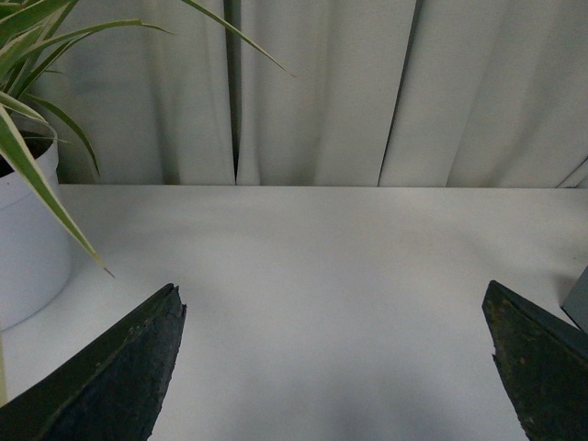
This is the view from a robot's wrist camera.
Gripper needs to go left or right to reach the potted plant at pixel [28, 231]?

left

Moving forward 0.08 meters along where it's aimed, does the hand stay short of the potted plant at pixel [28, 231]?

yes

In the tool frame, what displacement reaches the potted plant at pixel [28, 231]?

left: 0.217 meters; down: 0.078 meters; forward: 0.165 meters

